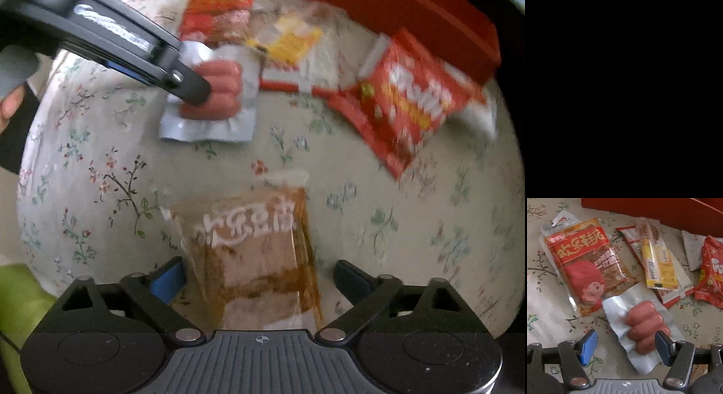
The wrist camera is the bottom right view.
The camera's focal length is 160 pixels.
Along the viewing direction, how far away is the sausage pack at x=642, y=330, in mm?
159 millimetres
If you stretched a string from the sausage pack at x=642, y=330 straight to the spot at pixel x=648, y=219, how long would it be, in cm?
16.0 centimetres
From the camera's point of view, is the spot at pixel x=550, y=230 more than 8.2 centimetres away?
yes
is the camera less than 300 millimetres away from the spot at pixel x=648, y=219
yes
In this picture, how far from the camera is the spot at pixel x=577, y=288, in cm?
16.2 centimetres
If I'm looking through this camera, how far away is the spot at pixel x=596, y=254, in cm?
17.6 centimetres
